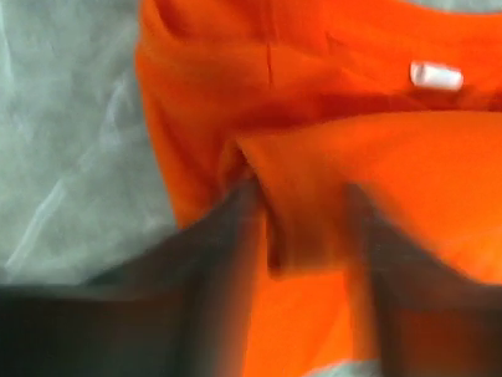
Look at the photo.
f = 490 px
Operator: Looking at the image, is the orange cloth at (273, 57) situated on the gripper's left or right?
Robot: Left.
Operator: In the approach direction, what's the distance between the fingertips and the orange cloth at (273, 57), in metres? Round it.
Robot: About 0.06 m.
